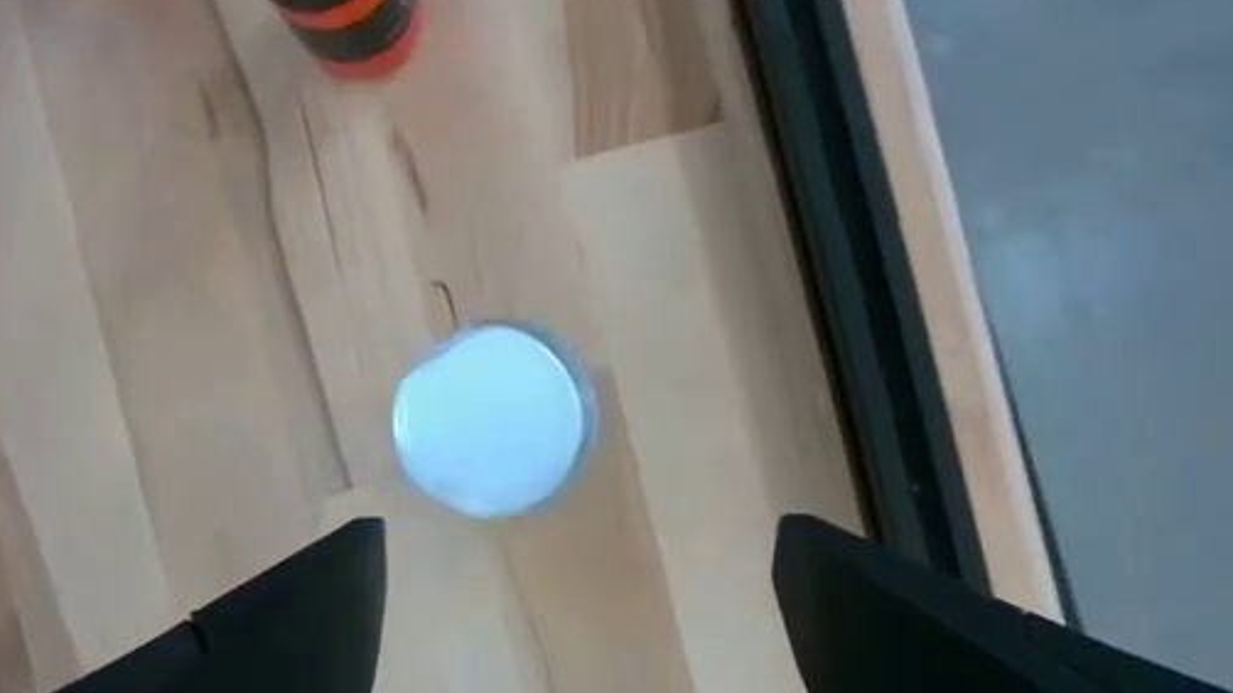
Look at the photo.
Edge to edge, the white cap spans 0.028 meters.
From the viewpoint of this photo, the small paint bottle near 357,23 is 0.181 meters away.
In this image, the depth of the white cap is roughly 0.111 meters.
